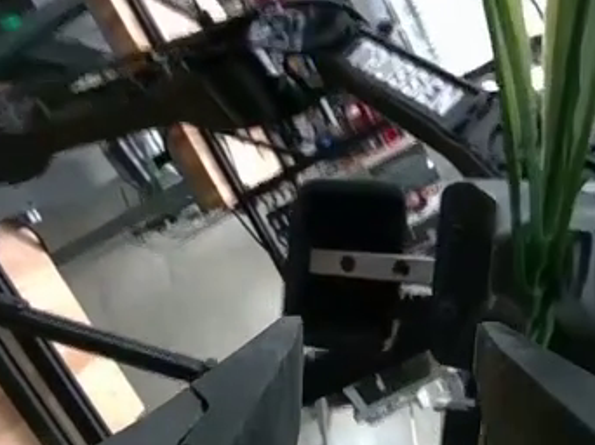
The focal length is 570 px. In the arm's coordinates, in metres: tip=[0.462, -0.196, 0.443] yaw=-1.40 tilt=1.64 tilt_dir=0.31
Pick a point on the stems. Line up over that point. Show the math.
Stems: at (543, 143)
Where the gripper would land: (398, 349)
Offset right in the image ≈ -0.023 m (measured in the arm's xy plane; from this camera angle, the point appears right of the landing spot)
Offset up in the image ≈ 0.004 m
Image right, in the arm's axes = (cos(yaw), sin(yaw)) = (cos(-1.40), sin(-1.40)) = (0.170, -0.985)
Image up, in the arm's axes = (-sin(yaw), cos(yaw)) = (0.985, 0.170)
Move = offset right × image right + offset up × image up = -0.023 × (0.170, -0.985) + 0.004 × (0.985, 0.170) = (0.000, 0.023) m
Goal = tip + move = (0.462, -0.196) + (0.000, 0.023) = (0.462, -0.173) m
Distance to move = √(0.000² + 0.023²) = 0.023 m
Already lined up (within 0.02 m)? 0.023 ≥ 0.02, so no
